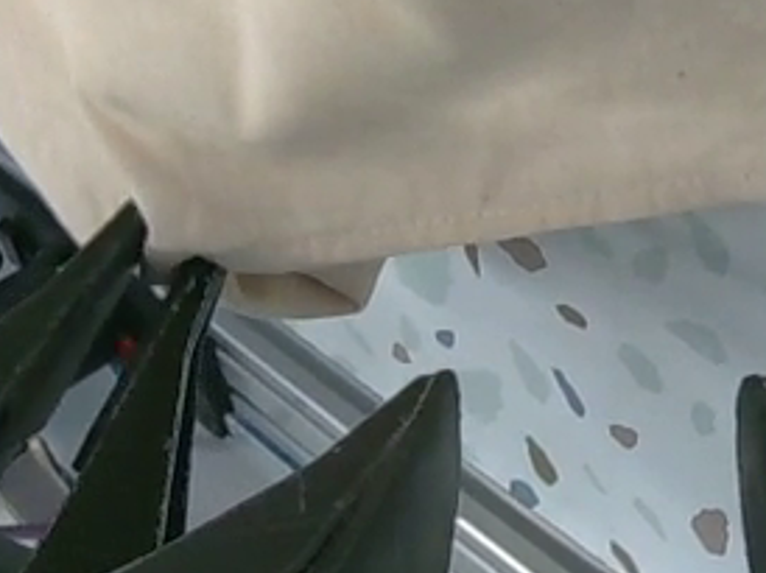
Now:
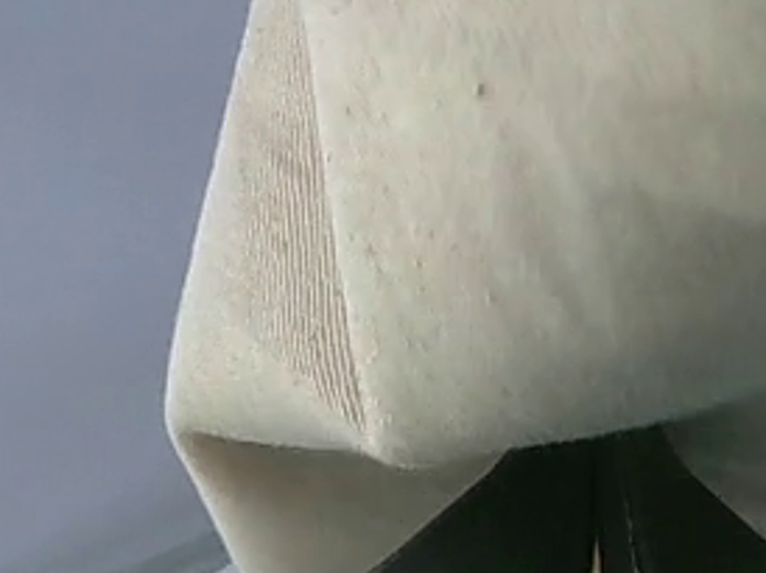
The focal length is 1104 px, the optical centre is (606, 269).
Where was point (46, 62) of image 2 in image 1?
out of view
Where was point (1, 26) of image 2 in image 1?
out of view
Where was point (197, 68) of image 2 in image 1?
out of view
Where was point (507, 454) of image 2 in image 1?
on the gripper
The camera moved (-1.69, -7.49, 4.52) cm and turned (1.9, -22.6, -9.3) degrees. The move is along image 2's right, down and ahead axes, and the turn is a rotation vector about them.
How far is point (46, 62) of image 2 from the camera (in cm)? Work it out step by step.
In image 1: out of view, so can't triangulate
Estimated depth ≈ 61.8 cm
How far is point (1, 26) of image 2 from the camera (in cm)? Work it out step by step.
In image 1: out of view, so can't triangulate
Estimated depth ≈ 59.8 cm
